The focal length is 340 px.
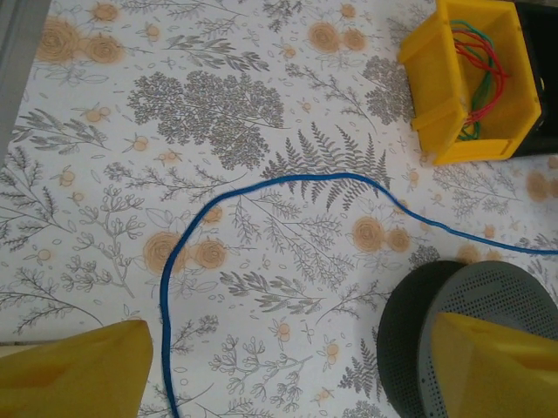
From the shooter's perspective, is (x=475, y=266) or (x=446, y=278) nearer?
(x=475, y=266)

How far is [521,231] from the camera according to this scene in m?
0.461

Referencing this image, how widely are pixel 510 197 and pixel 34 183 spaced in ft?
1.822

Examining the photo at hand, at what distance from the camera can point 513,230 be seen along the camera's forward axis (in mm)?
457

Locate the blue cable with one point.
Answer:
(261,185)

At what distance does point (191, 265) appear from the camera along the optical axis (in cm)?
32.0

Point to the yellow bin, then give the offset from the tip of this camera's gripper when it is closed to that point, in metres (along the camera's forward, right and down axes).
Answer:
[471, 78], offset (0.363, 0.255, -0.212)

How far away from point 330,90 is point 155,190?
22.8 cm

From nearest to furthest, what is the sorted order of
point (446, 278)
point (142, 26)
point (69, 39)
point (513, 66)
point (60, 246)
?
1. point (60, 246)
2. point (69, 39)
3. point (142, 26)
4. point (446, 278)
5. point (513, 66)

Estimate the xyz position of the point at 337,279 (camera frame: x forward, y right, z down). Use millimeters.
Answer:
(365, 60, 75)

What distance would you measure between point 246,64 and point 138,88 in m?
0.115

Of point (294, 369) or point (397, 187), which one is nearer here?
point (294, 369)

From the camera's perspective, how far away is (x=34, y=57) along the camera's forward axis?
0.303m

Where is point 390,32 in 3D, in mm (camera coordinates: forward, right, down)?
(438, 141, -230)

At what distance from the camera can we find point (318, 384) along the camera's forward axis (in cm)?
34.1

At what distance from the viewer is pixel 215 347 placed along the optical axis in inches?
12.44

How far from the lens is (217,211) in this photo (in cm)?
33.5

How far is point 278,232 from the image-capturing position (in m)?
0.351

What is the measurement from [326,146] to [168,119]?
170 mm
